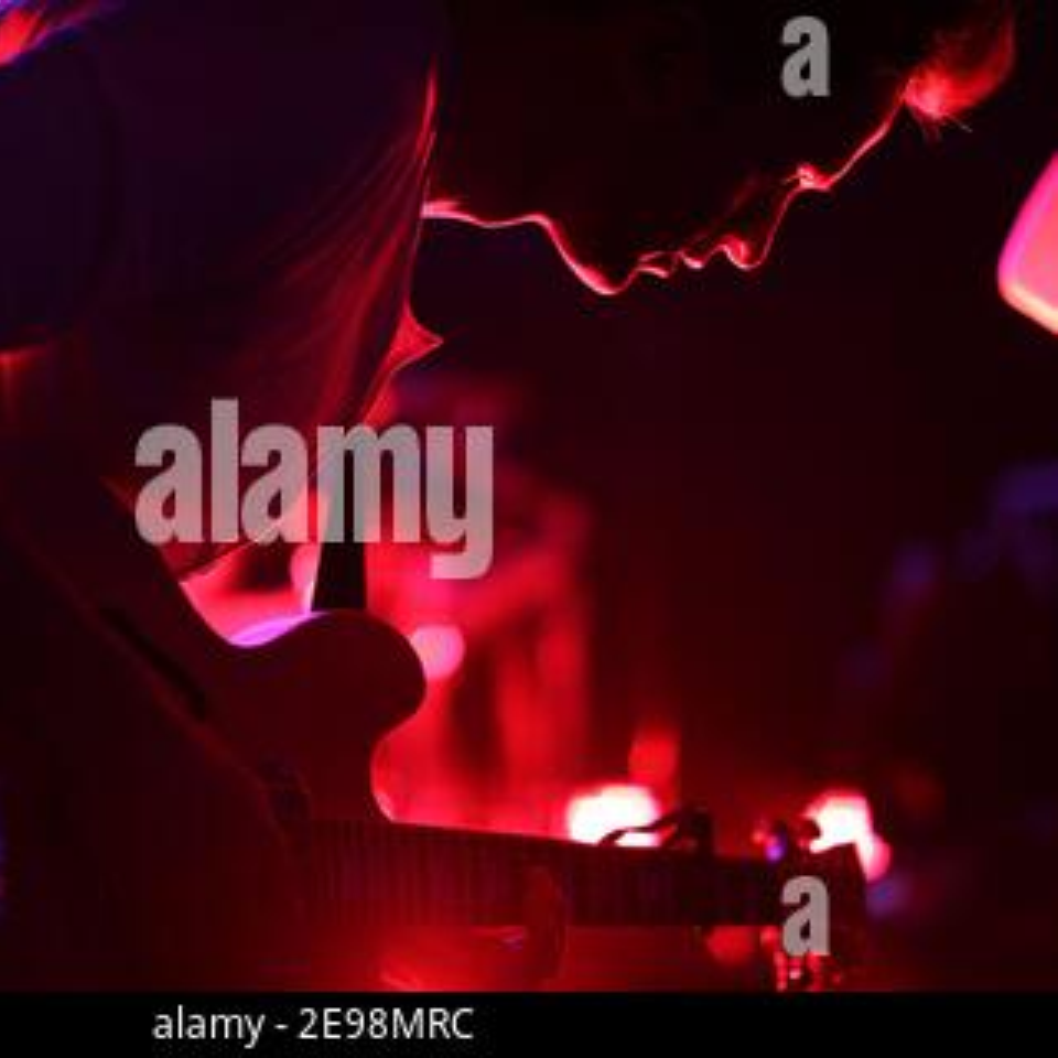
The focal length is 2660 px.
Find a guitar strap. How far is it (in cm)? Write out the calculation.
Pixel: (345, 553)
Opposite edges: (338, 606), (352, 454)
Apparent span = √((352 - 338)² + (606 - 454)²) = 153 px
Physical span ≈ 11.3 cm
Distance from the camera = focal length · physical span / apparent span = 2660 · 11.3 / 153 = 196.5 cm
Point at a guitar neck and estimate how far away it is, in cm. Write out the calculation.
Pixel: (507, 871)
Opposite edges: (305, 864), (778, 894)
Apparent span = √((778 - 305)² + (894 - 864)²) = 474 px
Physical span ≈ 31.7 cm
Distance from the camera = focal length · physical span / apparent span = 2660 · 31.7 / 474 = 177.9 cm
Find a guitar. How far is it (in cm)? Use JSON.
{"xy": [266, 729], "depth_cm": 166.8}
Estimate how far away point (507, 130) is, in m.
1.794
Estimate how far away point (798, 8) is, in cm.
182.7
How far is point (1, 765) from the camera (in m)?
1.436
